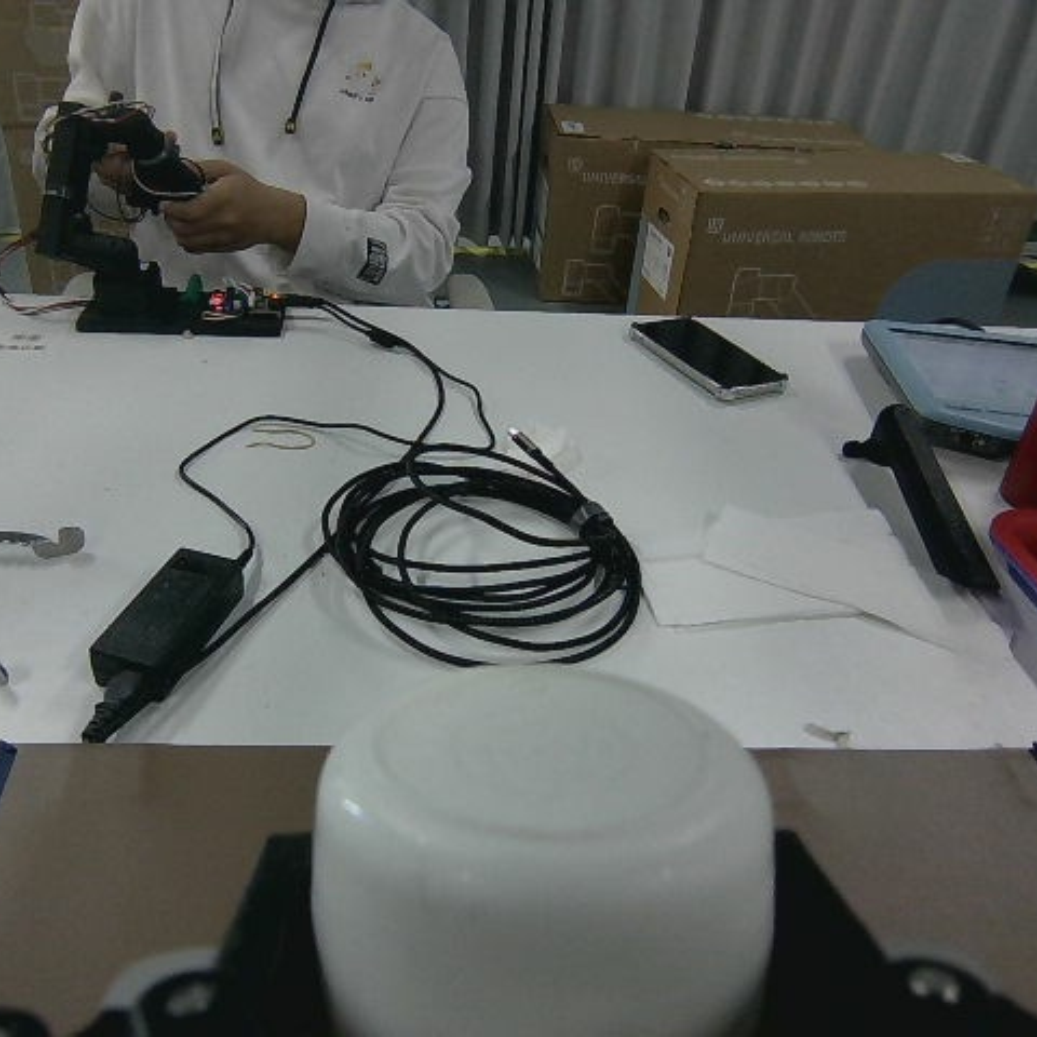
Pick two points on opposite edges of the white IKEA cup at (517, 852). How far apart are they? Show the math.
Physical span ~ 5.8 cm
Opposite edges: (314, 852), (774, 852)
Span in pixels = 774 - 314 = 460 px
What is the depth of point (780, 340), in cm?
104.0
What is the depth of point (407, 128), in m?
1.330
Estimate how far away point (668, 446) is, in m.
0.851
